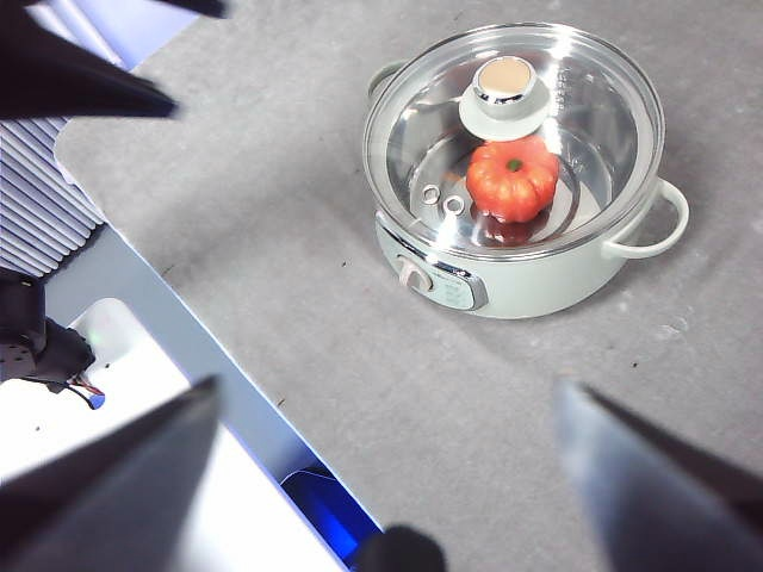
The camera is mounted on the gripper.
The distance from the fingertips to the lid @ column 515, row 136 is 32.5 centimetres.
